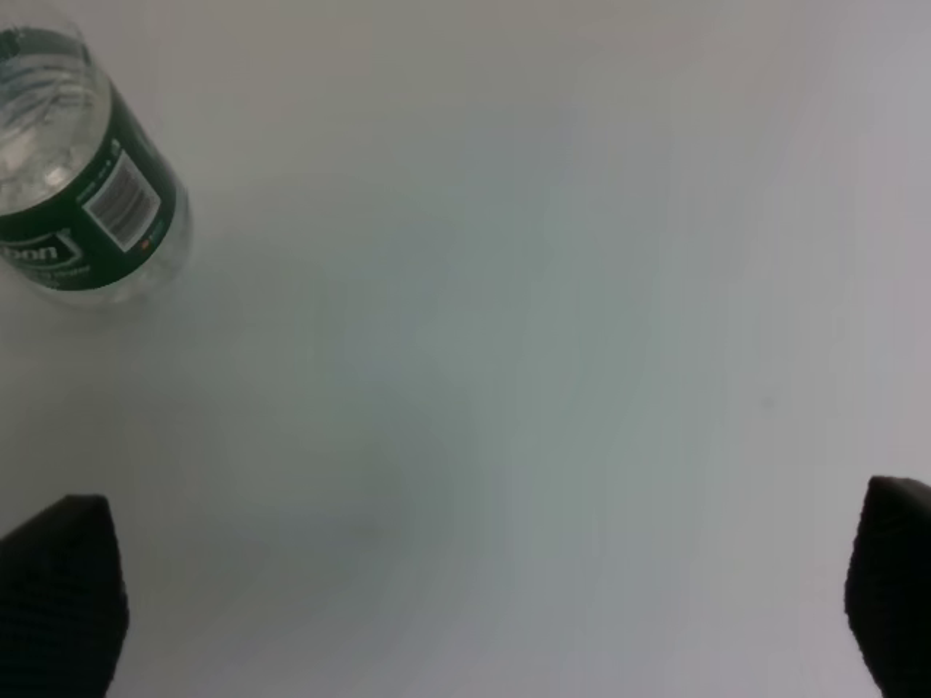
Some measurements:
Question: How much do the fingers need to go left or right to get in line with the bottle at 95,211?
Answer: 10.8 centimetres left.

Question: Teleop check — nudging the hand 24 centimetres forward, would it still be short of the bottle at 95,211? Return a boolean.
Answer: False

